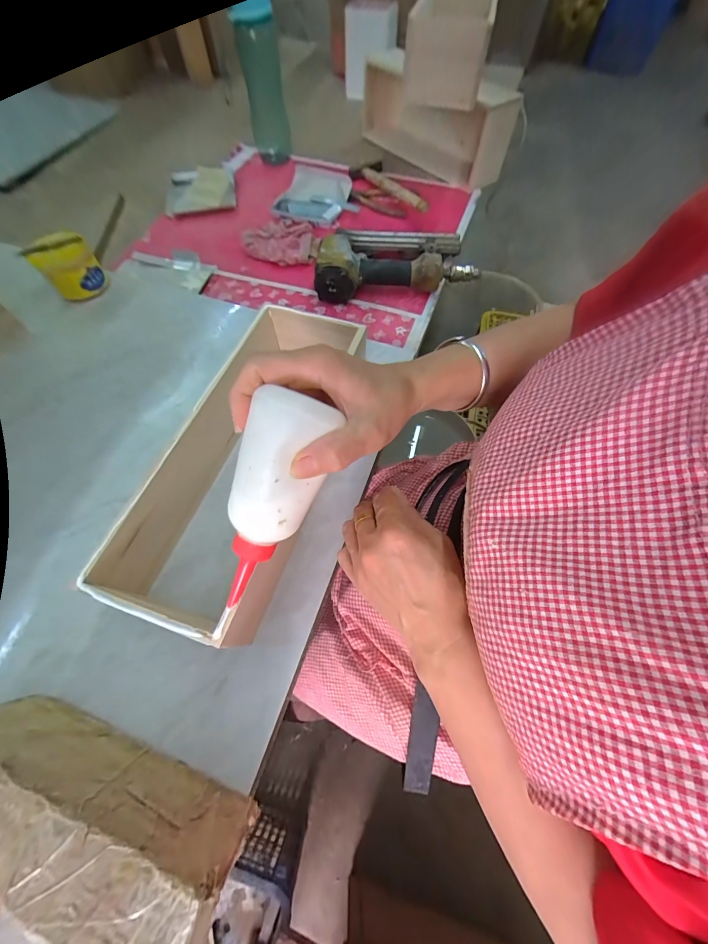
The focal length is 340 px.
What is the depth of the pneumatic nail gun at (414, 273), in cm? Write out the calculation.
Opposite edges: (316, 254), (478, 277)
Physical span ~ 26.2 cm
Span in pixels = sqrt((478 - 316)**2 + (277 - 254)**2) = 164 px
Depth = focal length * physical span / span in pixels = 340 * 26.2 / 164 = 54.3 cm
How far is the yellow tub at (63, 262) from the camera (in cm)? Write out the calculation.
Opposite edges: (43, 237), (100, 294)
Physical span ~ 12.1 cm
Span in pixels = sqrt((100 - 43)**2 + (294 - 237)**2) = 81 px
Depth = focal length * physical span / span in pixels = 340 * 12.1 / 81 = 50.8 cm
